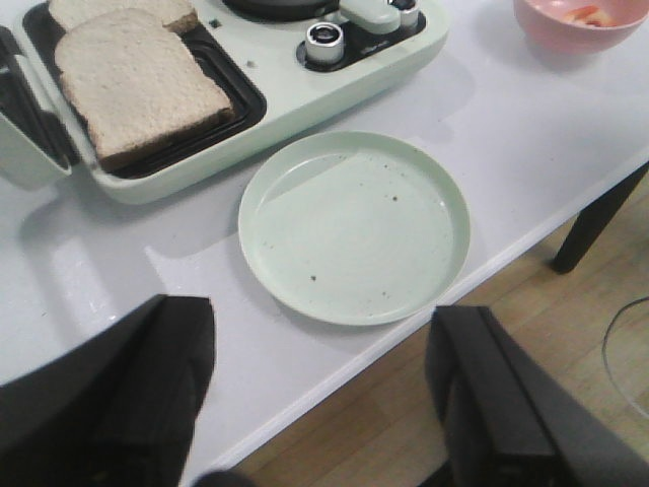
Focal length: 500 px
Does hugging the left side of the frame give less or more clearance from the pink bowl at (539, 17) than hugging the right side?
more

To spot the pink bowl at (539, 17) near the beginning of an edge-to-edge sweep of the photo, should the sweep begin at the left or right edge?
right

